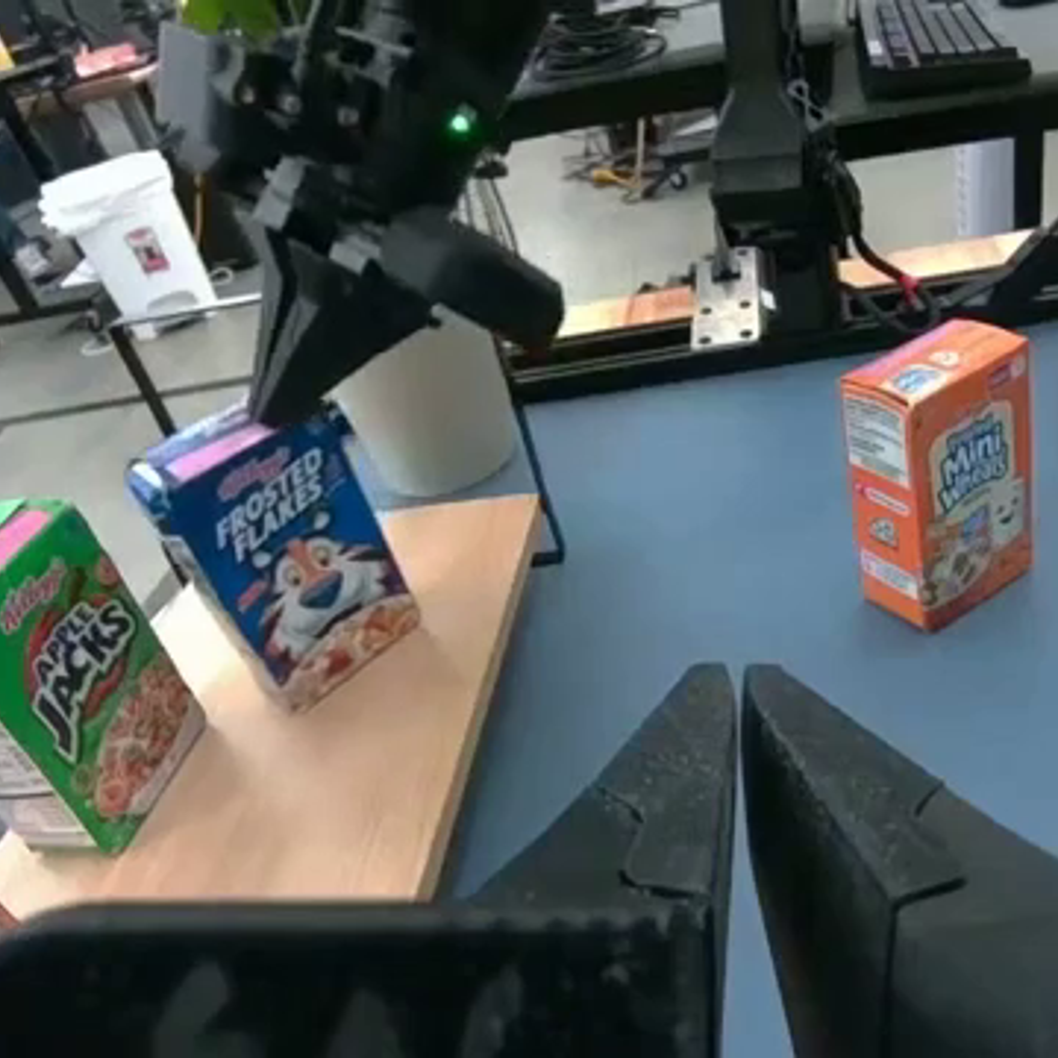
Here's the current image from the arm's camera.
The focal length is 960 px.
Operator: Along whichever side is longest, how long is the orange cereal box near (938, 401)?
[A] 6.3cm
[B] 3.1cm
[C] 12.9cm
Robot: [C]
Operator: To pick up the orange cereal box near (938, 401), how wide is it across?
[A] 4.2cm
[B] 8.1cm
Robot: [B]
Operator: Identify the one closer to the camera: the orange cereal box near (938, 401) or the green cereal box near (4, 642).
[A] the orange cereal box
[B] the green cereal box
Robot: [B]
